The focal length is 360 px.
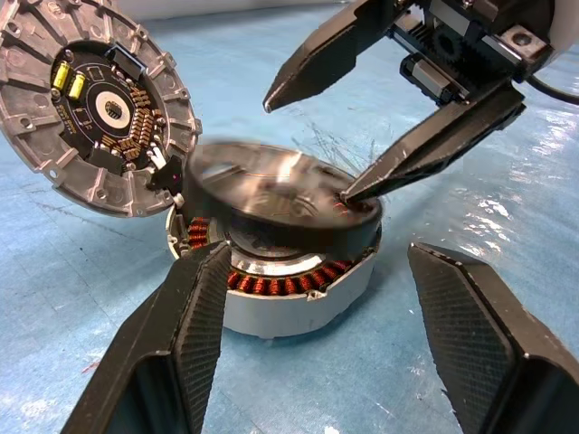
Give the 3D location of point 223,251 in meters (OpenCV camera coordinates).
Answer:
(-0.018, 0.009, 0.102)

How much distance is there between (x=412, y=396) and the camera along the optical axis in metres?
0.135

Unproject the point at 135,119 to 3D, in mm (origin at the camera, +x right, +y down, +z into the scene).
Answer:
(-68, -45, 157)

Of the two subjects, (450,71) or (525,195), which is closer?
(450,71)

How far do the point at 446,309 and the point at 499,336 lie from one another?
0.069 feet

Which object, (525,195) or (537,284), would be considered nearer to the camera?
(537,284)

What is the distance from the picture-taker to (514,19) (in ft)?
0.400

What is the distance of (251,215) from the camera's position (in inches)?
4.74

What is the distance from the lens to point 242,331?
0.138 metres

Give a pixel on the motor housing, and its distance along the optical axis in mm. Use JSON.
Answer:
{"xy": [298, 303], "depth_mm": 127}

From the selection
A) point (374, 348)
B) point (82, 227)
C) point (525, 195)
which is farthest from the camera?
point (525, 195)

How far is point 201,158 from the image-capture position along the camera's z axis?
0.147 m

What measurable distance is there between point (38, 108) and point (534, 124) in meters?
0.398

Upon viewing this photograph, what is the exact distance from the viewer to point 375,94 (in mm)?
385

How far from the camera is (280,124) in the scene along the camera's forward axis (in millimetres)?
316

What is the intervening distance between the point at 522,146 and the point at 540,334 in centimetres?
30.1

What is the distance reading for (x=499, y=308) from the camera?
0.222 ft

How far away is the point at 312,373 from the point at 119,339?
0.094m
